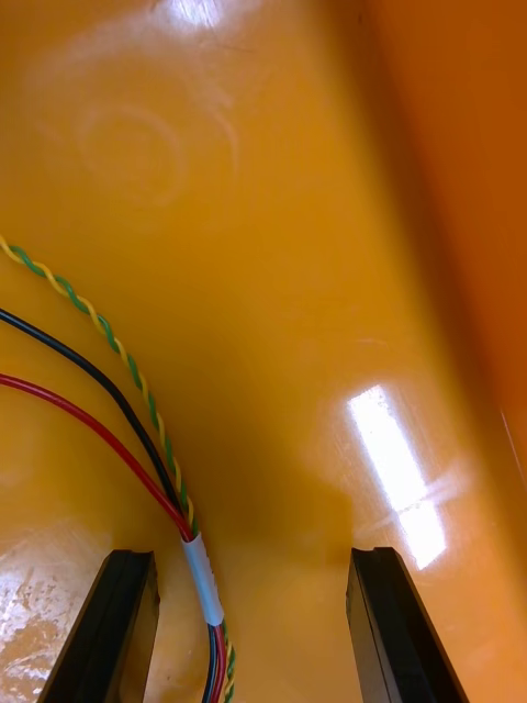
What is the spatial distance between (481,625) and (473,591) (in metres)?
0.013

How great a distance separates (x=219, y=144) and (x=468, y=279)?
0.205 ft

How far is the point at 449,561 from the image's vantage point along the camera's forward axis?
0.389 feet

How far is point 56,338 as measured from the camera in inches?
3.56

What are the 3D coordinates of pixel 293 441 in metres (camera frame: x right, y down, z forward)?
(0.009, 0.021, 0.103)

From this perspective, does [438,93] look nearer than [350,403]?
Yes

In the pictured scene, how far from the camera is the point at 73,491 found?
0.321 ft

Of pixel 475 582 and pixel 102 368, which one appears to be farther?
pixel 475 582

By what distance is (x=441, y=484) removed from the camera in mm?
113

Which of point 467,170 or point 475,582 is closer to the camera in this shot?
point 467,170

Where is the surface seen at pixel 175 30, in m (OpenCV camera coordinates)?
(-0.015, -0.061, 0.082)

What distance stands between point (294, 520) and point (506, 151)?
0.296ft

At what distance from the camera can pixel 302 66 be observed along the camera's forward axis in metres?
0.087

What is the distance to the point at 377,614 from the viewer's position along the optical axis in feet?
0.269

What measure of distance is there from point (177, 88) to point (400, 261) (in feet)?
0.194

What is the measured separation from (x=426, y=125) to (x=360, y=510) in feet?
0.296

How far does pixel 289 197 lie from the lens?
0.092 metres

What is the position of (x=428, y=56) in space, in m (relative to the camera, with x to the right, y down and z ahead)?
(0.032, -0.055, 0.080)

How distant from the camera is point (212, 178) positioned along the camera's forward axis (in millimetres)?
88

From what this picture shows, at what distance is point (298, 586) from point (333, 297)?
2.95 inches

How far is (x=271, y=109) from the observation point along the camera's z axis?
0.287 ft
